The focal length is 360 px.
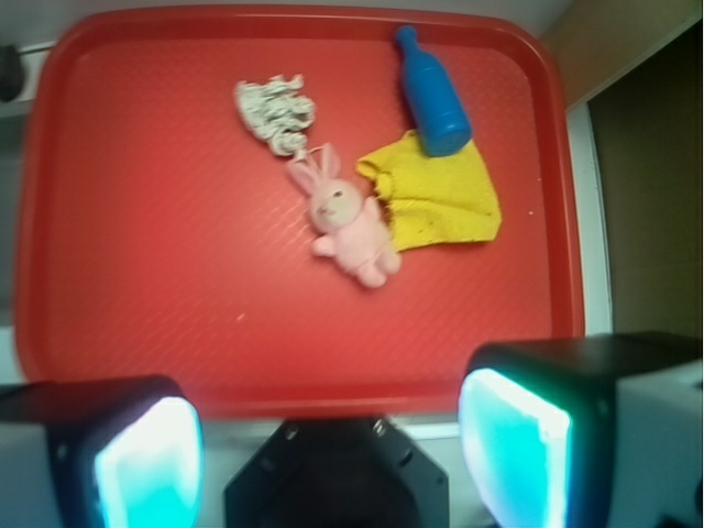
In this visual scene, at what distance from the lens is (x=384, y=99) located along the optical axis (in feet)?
0.912

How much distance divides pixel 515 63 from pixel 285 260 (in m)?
0.251

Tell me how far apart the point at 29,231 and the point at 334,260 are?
0.216 metres

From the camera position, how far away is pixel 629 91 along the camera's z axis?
25.7 cm

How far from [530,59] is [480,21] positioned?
0.171 feet

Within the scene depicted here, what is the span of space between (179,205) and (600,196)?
33.6 centimetres

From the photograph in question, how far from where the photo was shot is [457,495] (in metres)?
0.258

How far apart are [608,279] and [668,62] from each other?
167mm

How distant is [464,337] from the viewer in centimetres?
26.7

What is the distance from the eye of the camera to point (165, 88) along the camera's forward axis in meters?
0.264

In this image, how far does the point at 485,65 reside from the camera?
0.288 meters

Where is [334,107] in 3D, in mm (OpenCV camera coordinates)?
(0, -124, 274)

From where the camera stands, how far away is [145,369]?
0.246m

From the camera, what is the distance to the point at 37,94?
246 millimetres

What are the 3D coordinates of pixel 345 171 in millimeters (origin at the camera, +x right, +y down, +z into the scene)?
(9, -73, 270)

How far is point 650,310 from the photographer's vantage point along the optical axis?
9.88 inches

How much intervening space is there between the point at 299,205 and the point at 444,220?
0.339ft

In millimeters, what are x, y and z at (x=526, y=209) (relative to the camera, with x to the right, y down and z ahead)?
(151, -47, 281)
